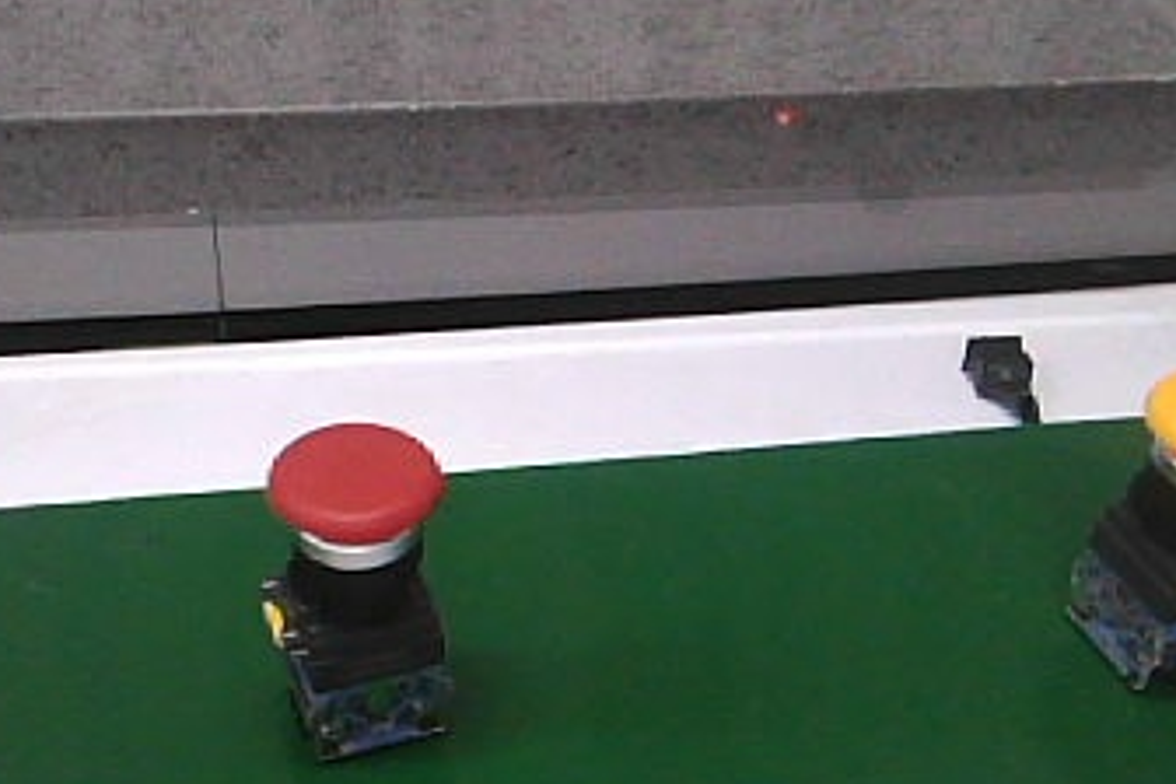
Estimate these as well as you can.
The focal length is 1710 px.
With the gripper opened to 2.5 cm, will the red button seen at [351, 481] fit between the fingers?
no
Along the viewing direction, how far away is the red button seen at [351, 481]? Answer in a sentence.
Seen from the camera, the red button seen at [351, 481] lies at a depth of 368 mm.
